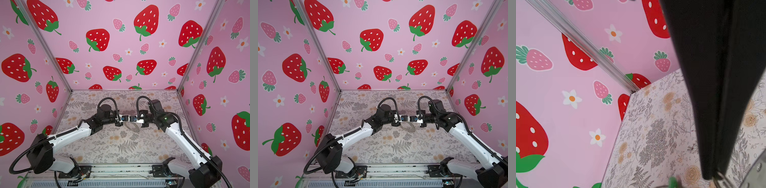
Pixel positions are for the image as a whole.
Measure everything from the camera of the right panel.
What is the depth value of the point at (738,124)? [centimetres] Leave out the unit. 5.5
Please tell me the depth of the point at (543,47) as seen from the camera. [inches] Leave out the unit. 25.6
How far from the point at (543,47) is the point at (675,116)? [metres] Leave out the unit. 0.470
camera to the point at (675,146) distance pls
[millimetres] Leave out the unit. 416
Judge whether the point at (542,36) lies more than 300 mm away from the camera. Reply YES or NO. YES
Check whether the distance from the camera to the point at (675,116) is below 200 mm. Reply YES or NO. NO
